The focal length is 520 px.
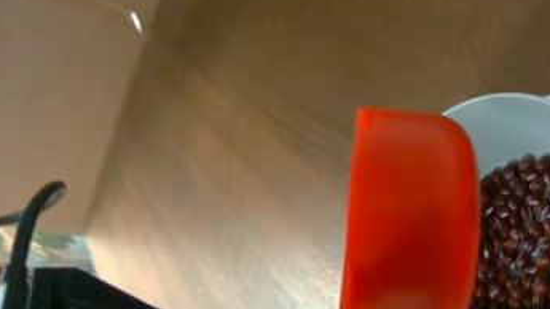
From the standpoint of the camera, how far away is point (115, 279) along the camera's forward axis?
789mm

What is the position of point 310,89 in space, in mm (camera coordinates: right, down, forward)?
(32, -57, 462)

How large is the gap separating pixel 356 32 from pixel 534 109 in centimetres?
25.3

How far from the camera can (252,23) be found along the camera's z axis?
0.587m

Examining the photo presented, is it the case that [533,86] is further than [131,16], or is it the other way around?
[131,16]

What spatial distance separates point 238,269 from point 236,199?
73 mm

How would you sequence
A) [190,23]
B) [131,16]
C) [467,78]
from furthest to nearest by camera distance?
[131,16] > [190,23] > [467,78]

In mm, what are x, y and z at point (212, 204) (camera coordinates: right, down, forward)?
(-65, 55, 574)

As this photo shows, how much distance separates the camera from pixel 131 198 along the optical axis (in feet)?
2.638

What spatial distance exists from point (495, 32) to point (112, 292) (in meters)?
0.257

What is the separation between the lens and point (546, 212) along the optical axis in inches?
7.97

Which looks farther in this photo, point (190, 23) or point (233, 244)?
point (190, 23)

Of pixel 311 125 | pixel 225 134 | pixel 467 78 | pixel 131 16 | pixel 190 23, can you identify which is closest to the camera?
pixel 467 78

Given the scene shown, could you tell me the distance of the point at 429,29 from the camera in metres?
0.353

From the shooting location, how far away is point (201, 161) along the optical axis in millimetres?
622

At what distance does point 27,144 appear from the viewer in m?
0.921

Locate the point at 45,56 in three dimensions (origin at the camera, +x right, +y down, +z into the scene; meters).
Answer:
(-0.356, -0.152, 0.878)

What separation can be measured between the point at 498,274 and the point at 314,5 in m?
0.339

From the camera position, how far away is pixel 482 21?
0.315 meters

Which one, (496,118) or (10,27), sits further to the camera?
(10,27)

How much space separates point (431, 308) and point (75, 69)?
0.897 meters

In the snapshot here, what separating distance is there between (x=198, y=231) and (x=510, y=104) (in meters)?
0.444

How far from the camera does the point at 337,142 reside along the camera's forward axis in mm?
411
